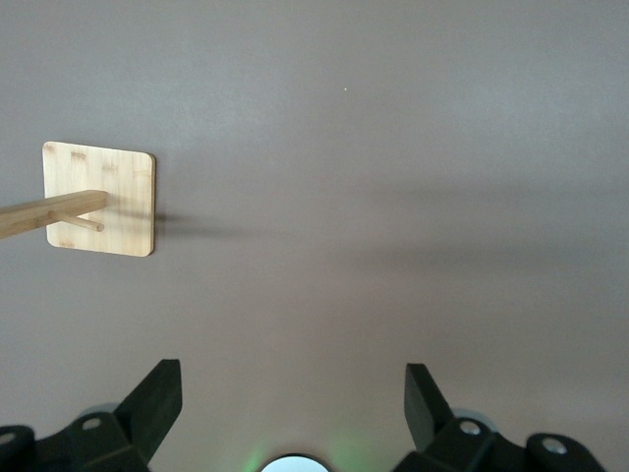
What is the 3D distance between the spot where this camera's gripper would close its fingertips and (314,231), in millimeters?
439

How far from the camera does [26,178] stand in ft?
1.888

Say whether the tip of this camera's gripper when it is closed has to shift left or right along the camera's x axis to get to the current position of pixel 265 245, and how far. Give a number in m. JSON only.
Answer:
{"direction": "left", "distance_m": 0.071}

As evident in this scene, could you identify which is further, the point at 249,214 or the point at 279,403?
the point at 279,403

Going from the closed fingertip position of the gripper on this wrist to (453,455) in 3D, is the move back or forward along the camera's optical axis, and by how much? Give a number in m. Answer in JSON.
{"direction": "back", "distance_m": 0.069}

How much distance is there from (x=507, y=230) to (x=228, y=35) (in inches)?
19.98

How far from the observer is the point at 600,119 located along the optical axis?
55.7cm

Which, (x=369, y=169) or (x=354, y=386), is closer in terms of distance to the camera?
(x=369, y=169)

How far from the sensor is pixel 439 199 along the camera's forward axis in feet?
1.920

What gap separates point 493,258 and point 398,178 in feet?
0.668

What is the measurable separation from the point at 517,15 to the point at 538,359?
54.3cm

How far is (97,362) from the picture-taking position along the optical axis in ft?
2.135

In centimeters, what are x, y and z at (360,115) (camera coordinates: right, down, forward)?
(6.2, -18.2, 55.5)

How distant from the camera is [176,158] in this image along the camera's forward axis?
1.868ft

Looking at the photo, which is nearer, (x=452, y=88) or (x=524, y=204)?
(x=452, y=88)

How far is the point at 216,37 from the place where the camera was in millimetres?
529

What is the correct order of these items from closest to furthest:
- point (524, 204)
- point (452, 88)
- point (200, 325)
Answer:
point (452, 88) < point (524, 204) < point (200, 325)

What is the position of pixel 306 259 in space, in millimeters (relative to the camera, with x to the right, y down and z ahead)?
(-18, 30, 608)

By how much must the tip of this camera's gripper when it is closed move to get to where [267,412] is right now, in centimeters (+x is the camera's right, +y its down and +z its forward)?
(-7.8, 24.5, 51.2)

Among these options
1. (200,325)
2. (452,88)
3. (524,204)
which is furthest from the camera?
(200,325)

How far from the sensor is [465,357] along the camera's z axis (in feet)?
2.134

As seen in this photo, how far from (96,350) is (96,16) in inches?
20.41

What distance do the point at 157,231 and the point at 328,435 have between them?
0.465 m

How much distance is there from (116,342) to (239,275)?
0.809 feet

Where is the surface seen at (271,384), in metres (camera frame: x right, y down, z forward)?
(-0.080, 0.252, 0.662)

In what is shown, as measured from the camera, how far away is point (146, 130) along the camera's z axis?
0.559 m

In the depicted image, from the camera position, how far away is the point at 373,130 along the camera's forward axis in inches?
22.06
